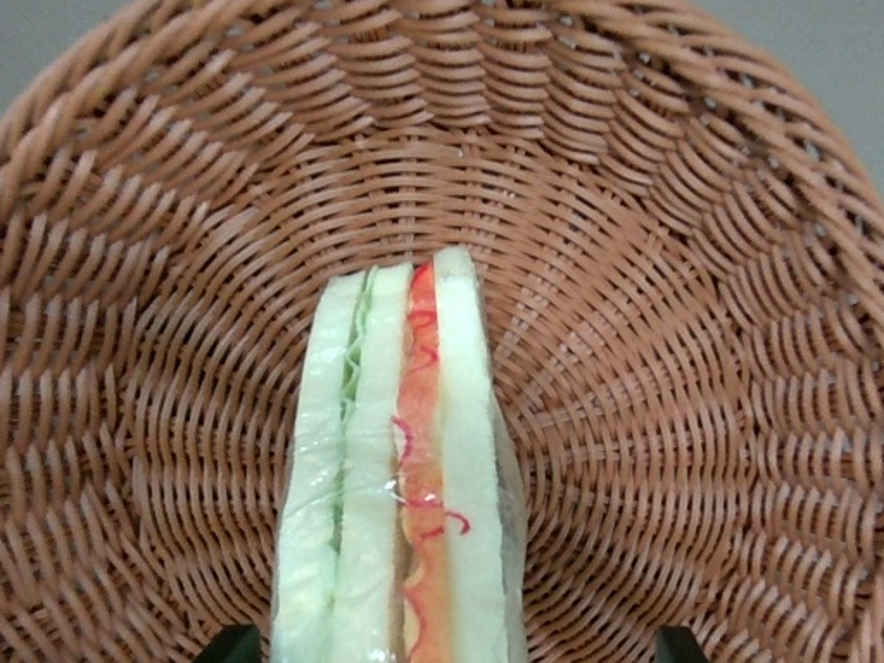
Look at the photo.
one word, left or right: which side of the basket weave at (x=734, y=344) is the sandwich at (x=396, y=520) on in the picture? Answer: left
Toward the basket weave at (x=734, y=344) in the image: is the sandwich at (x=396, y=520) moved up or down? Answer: up
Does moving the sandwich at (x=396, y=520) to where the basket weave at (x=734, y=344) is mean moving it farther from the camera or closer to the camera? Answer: farther
